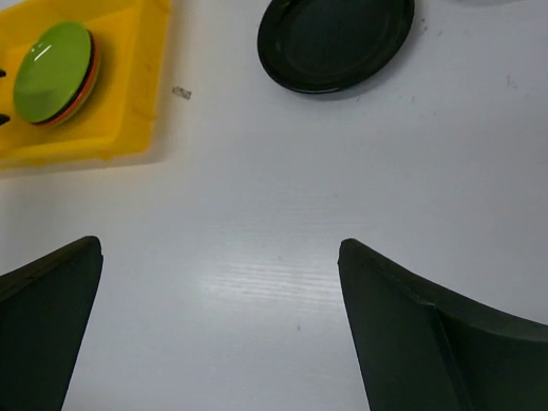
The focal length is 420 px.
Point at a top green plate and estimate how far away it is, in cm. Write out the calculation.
Location: (52, 71)
Edges: (22, 116), (82, 26)
Span in the image = sqrt((82 - 22)^2 + (116 - 26)^2) = 108 px
True span ≈ 14.6 cm
Depth = focal length * true span / span in the image = 420 * 14.6 / 108 = 56.8 cm
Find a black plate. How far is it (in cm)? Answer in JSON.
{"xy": [338, 22], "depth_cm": 39.9}
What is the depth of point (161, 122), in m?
0.482
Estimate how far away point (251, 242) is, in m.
0.387
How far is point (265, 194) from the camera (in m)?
0.394
